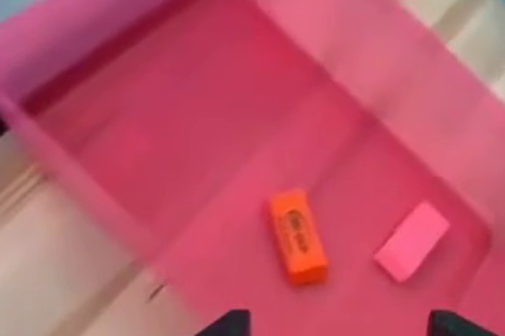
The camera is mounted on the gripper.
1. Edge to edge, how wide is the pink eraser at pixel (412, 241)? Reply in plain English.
Maybe 1.0 in.
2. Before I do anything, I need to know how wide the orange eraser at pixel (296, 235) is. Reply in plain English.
Probably around 0.9 in.
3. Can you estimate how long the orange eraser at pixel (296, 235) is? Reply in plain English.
Estimated 2.0 in.
